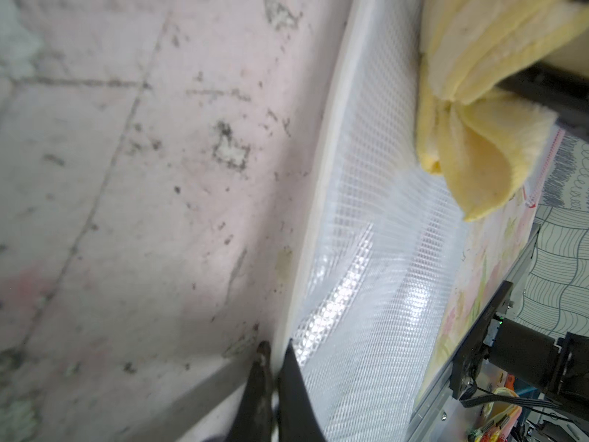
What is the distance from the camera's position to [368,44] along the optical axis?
8.5 centimetres

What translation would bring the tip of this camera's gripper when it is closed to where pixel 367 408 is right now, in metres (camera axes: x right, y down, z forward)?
(0.054, 0.063, 0.068)

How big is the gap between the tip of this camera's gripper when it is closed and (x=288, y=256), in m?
0.038

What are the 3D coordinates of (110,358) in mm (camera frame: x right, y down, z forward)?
(-45, 31, 57)

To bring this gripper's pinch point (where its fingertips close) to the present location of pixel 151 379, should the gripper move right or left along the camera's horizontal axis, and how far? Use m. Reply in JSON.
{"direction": "left", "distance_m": 0.031}

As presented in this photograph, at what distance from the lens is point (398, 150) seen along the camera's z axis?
0.113 m

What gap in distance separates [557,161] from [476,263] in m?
0.399

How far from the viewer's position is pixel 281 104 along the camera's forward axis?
0.236 feet

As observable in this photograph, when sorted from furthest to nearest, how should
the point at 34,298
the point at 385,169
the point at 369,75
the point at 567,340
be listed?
the point at 567,340, the point at 385,169, the point at 369,75, the point at 34,298

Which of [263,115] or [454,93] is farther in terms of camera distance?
[454,93]

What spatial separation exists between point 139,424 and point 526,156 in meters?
0.152

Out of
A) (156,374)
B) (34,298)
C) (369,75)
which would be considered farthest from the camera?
(369,75)

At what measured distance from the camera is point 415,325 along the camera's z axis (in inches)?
7.37

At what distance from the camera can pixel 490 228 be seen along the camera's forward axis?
10.78 inches

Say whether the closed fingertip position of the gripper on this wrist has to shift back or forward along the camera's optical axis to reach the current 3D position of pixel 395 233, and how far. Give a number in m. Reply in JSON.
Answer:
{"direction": "forward", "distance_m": 0.034}

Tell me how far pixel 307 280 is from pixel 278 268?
14mm

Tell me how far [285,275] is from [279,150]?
0.135ft

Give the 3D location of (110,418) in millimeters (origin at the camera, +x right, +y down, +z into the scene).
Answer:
(-47, 48, 61)

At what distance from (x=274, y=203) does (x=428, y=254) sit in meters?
0.133

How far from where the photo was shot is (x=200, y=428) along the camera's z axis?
0.263ft

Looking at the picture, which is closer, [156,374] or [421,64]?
[156,374]

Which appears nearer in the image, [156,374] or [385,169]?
[156,374]

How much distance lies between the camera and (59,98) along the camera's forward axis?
42 mm

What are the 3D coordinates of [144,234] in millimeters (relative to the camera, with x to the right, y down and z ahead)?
(-36, 3, 56)

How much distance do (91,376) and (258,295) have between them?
0.047 meters

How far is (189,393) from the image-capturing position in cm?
7.4

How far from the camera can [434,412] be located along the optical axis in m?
0.296
